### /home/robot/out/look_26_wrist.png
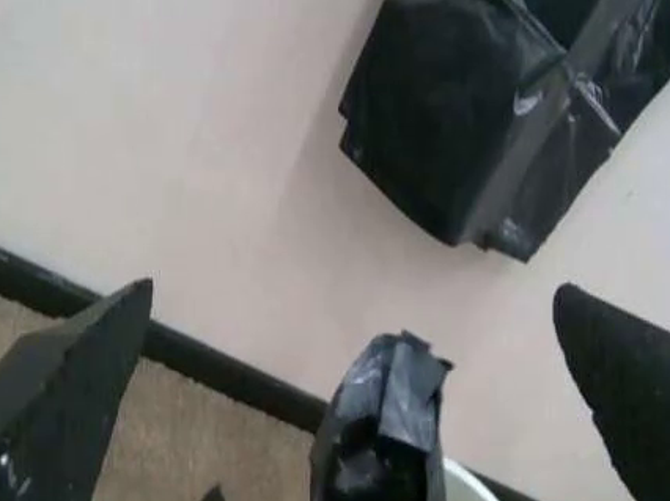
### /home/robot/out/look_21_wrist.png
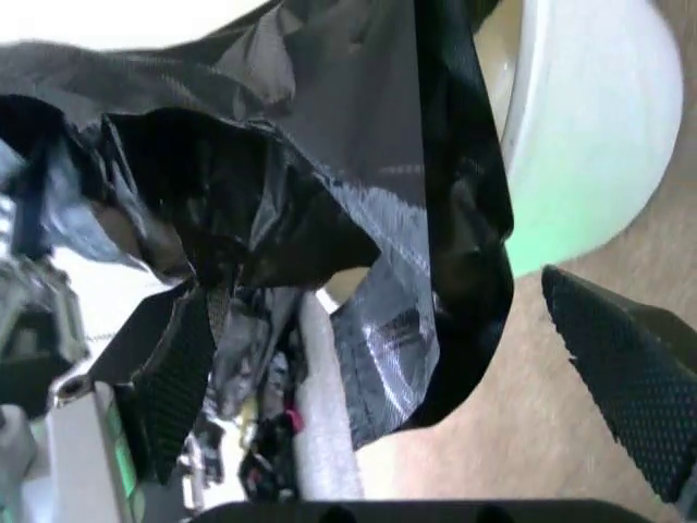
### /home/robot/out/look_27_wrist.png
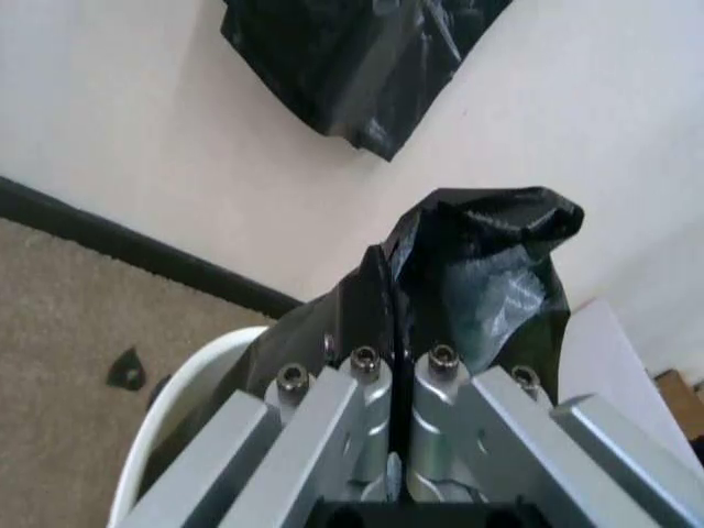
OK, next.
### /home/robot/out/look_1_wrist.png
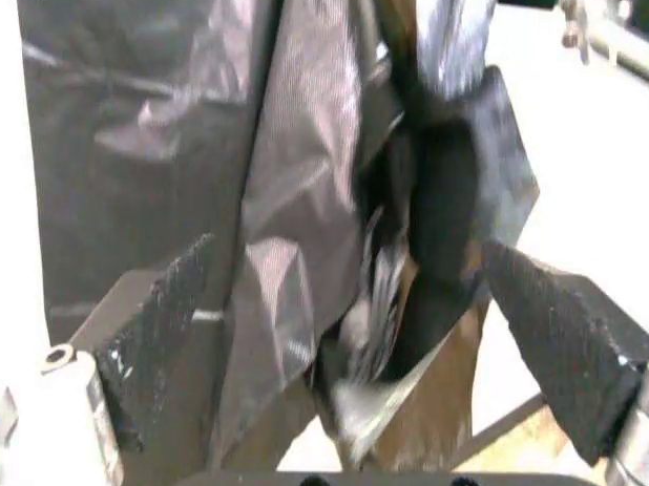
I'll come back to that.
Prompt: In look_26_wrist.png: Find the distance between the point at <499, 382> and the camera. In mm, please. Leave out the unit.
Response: 717

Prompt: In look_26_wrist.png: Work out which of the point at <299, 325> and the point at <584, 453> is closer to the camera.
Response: point at <299, 325>

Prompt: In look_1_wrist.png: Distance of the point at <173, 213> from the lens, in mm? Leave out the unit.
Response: 224

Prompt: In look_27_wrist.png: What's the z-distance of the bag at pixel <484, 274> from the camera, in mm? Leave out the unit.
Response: 110

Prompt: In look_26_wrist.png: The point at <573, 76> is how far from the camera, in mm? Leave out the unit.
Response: 428

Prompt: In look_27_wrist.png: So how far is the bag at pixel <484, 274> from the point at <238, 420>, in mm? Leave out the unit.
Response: 78

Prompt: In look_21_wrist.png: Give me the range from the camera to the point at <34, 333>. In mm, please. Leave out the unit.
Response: 225

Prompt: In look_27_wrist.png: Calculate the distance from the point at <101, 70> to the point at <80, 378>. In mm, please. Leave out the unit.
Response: 282

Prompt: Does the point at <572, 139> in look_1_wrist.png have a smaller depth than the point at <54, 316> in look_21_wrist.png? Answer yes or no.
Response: No

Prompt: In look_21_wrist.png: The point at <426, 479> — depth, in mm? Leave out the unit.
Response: 572

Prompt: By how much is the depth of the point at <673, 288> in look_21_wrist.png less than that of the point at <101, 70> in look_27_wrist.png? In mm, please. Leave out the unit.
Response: 77

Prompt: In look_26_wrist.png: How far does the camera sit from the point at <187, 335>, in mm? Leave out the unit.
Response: 641

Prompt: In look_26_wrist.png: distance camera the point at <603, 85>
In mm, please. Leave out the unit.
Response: 461

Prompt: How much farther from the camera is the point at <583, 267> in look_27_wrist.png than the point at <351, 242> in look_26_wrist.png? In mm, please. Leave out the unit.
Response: 257

